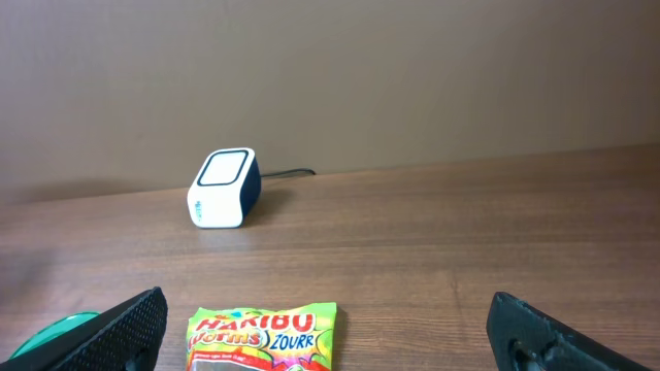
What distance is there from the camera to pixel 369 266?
389 mm

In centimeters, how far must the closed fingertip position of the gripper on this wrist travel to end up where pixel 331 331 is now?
21.5

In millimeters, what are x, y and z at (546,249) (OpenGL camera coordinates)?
(243, -73, -368)

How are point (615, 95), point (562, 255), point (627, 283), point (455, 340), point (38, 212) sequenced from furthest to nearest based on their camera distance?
point (38, 212), point (615, 95), point (562, 255), point (627, 283), point (455, 340)

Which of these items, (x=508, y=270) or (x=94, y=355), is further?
(x=508, y=270)

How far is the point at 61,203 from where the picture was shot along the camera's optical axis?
724 mm

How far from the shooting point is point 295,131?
61.4 cm

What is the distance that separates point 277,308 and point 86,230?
0.449 metres

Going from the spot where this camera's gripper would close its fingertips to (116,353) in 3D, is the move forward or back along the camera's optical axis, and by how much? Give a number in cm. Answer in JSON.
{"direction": "back", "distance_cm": 2.1}

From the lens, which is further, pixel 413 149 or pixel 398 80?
pixel 413 149

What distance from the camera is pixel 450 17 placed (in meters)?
0.499

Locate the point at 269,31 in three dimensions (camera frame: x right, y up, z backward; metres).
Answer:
(-0.092, 0.247, -0.538)

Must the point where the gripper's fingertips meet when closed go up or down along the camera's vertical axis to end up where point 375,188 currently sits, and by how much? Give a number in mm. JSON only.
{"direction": "up", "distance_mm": 29}

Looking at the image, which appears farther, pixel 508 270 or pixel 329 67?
pixel 329 67

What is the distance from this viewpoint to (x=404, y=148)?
0.606 meters

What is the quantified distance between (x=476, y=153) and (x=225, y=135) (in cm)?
46.3

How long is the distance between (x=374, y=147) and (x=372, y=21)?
0.210m

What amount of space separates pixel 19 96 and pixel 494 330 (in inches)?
34.27

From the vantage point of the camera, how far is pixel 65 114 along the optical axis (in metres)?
0.651

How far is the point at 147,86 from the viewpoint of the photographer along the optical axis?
605mm

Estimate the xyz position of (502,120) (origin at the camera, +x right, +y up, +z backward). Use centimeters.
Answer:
(29.7, 10.9, -56.2)

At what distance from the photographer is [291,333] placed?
28.4 centimetres

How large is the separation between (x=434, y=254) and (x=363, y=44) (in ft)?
1.122

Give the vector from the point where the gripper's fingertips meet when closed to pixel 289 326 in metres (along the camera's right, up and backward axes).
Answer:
(-0.033, -0.089, -0.197)

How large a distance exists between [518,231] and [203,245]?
41.9 cm

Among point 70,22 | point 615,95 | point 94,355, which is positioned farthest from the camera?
point 70,22

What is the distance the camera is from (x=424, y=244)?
1.343 feet
